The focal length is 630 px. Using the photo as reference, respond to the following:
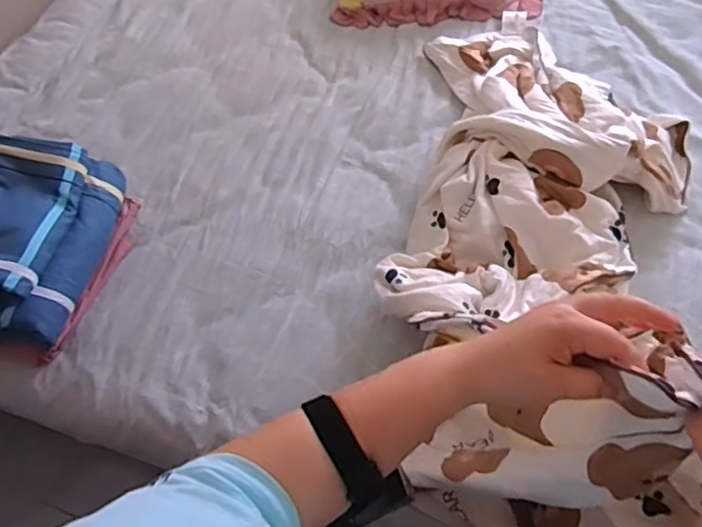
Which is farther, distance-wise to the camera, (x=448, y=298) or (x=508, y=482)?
(x=448, y=298)

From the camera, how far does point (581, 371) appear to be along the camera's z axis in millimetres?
420

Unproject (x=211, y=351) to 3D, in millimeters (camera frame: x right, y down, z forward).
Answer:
(-229, 144, 1049)

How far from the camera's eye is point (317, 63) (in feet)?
4.442

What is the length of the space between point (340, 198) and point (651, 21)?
79.2cm

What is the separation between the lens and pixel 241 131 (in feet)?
4.174

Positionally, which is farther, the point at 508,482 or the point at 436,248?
the point at 436,248

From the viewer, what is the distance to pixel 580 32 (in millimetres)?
1314

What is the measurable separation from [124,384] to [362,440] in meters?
0.733

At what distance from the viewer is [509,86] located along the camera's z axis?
1.143m

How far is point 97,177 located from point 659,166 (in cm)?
98.2

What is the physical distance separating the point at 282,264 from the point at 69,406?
0.417 metres

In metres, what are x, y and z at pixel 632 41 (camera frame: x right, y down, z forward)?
(0.597, -0.471, 1.289)

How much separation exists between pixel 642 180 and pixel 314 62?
2.355ft

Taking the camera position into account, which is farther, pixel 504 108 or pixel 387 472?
pixel 504 108

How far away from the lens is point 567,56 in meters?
1.285

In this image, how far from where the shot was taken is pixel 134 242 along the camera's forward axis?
1.183 meters

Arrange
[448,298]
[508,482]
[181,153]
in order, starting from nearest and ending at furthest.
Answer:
[508,482], [448,298], [181,153]

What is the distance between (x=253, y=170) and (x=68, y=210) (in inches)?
13.24

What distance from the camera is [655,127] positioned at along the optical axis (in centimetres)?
110.9

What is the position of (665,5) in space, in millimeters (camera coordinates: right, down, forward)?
(691, -568, 1330)

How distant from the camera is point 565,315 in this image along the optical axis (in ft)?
1.386

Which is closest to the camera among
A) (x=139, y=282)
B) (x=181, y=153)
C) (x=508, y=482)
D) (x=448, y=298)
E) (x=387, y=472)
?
(x=387, y=472)
